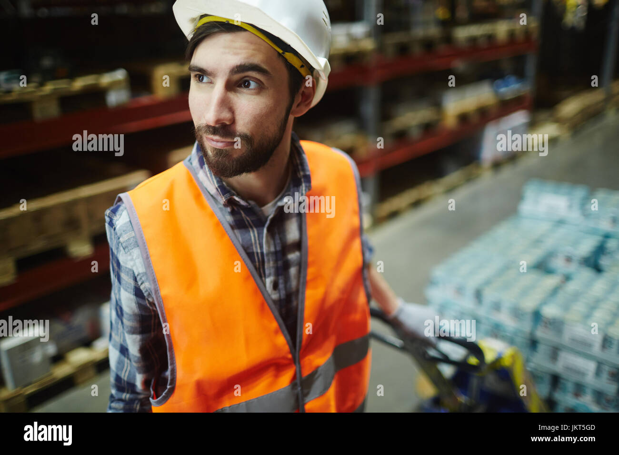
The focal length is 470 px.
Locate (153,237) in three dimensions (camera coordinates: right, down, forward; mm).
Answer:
(-457, 30, 1357)

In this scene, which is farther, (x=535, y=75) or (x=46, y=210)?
(x=535, y=75)

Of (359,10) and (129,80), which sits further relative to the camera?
(359,10)

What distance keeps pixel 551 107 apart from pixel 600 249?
8.03 meters

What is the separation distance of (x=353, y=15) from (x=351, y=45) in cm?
155

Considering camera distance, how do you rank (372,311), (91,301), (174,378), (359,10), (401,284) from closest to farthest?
(174,378), (372,311), (91,301), (401,284), (359,10)

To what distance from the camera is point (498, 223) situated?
550cm

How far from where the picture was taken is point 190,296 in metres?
1.38

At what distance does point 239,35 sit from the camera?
3.71ft

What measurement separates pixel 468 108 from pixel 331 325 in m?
6.17

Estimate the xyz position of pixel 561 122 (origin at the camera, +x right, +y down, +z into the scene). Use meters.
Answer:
(4.68, -1.95, 8.66)

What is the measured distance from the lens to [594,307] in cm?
266

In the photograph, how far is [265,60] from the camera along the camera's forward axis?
1155 millimetres

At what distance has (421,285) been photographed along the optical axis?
4.48 metres

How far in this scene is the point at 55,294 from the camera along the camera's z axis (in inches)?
142

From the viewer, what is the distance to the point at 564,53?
10.5 meters

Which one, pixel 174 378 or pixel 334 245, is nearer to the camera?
pixel 174 378

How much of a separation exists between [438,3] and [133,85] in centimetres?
480

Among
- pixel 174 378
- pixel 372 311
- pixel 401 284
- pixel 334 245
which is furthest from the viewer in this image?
pixel 401 284

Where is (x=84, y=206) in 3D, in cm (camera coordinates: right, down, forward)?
(-148, -14, 304)

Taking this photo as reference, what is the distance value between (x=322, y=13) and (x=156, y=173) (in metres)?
2.68

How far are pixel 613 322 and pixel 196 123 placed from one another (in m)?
2.45

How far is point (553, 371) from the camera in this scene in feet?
8.86
